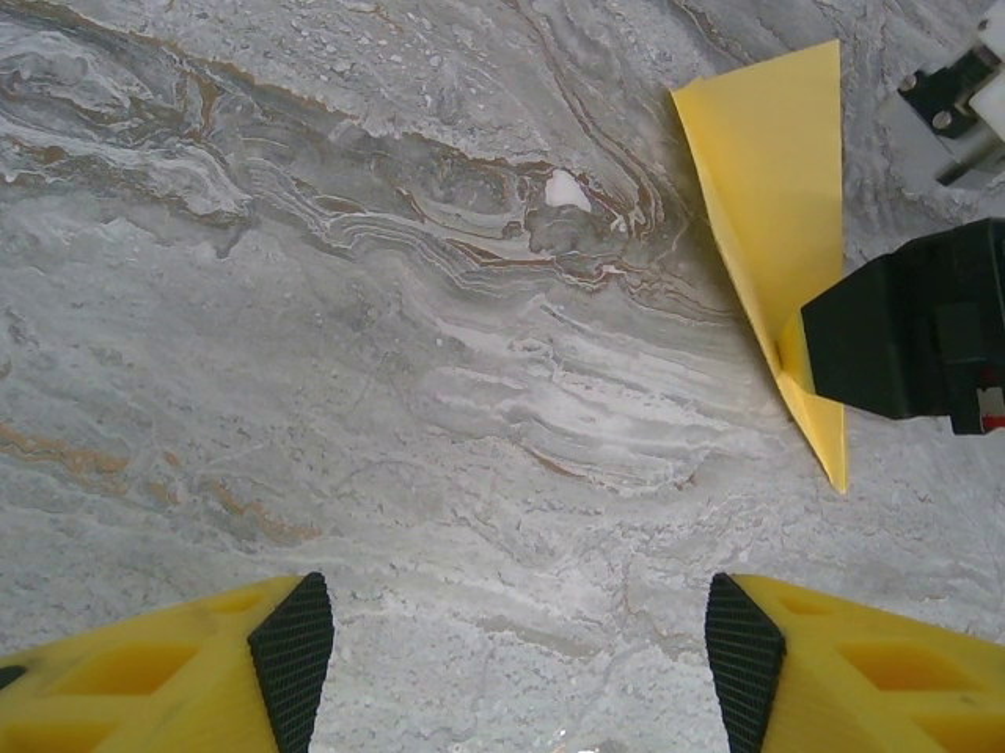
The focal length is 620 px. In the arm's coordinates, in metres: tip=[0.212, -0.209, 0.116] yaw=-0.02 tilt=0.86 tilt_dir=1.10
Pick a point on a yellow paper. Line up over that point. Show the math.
Yellow paper: pixel (762, 124)
Spot straight below the gripper: (358, 589)
Offset right in the image ≈ 0.155 m
Offset up in the image ≈ 0.195 m
Image right, in the arm's axes = (cos(yaw), sin(yaw)) = (cos(-0.02), sin(-0.02)) = (1.000, -0.020)
Image up, in the arm's axes = (-sin(yaw), cos(yaw)) = (0.020, 1.000)
Move = offset right × image right + offset up × image up = 0.155 × (1.000, -0.020) + 0.195 × (0.020, 1.000) = (0.159, 0.192) m
New position = tip + move = (0.212, -0.209) + (0.159, 0.192) = (0.371, -0.017) m
Distance to move = √(0.159² + 0.192²) = 0.249 m
Lined up before moving (within 0.02 m)? 0.249 ≥ 0.02, so no
